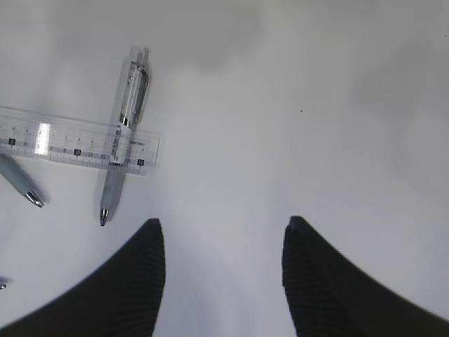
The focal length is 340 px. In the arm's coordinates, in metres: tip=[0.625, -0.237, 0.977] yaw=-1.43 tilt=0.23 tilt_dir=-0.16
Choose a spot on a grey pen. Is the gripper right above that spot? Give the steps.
Grey pen: at (11, 171)
Spot straight below the gripper: (204, 140)
Offset right in the image: about -0.155 m
Offset up in the image: about -0.022 m
Image right, in the arm's axes = (cos(yaw), sin(yaw)) = (cos(-1.43), sin(-1.43)) = (0.140, -0.990)
Image up, in the arm's axes = (-sin(yaw), cos(yaw)) = (0.990, 0.140)
Move = offset right * image right + offset up * image up = -0.155 * (0.140, -0.990) + (-0.022) * (0.990, 0.140) = (-0.043, 0.150) m
New position = tip + move = (0.625, -0.237) + (-0.043, 0.150) = (0.582, -0.087) m
Distance to move = sqrt((-0.043)^2 + 0.150^2) = 0.156 m
Lined up (within 0.02 m)? 0.156 >= 0.02, so no
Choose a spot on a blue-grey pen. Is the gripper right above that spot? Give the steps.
Blue-grey pen: at (133, 102)
Spot straight below the gripper: (204, 140)
Offset right in the image: about -0.057 m
Offset up in the image: about 0.034 m
Image right, in the arm's axes = (cos(yaw), sin(yaw)) = (cos(-1.43), sin(-1.43)) = (0.140, -0.990)
Image up, in the arm's axes = (-sin(yaw), cos(yaw)) = (0.990, 0.140)
Move = offset right * image right + offset up * image up = -0.057 * (0.140, -0.990) + 0.034 * (0.990, 0.140) = (0.026, 0.061) m
New position = tip + move = (0.625, -0.237) + (0.026, 0.061) = (0.651, -0.176) m
Distance to move = sqrt(0.026^2 + 0.061^2) = 0.066 m
Lined up (within 0.02 m)? 0.066 >= 0.02, so no
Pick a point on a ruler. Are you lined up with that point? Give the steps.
Ruler: at (30, 133)
Spot straight below the gripper: (204, 140)
Offset right in the image: about -0.138 m
Offset up in the image: about 0.008 m
Image right, in the arm's axes = (cos(yaw), sin(yaw)) = (cos(-1.43), sin(-1.43)) = (0.140, -0.990)
Image up, in the arm's axes = (-sin(yaw), cos(yaw)) = (0.990, 0.140)
Move = offset right * image right + offset up * image up = -0.138 * (0.140, -0.990) + 0.008 * (0.990, 0.140) = (-0.011, 0.138) m
New position = tip + move = (0.625, -0.237) + (-0.011, 0.138) = (0.614, -0.099) m
Distance to move = sqrt((-0.011)^2 + 0.138^2) = 0.138 m
Lined up (within 0.02 m)? 0.138 >= 0.02, so no
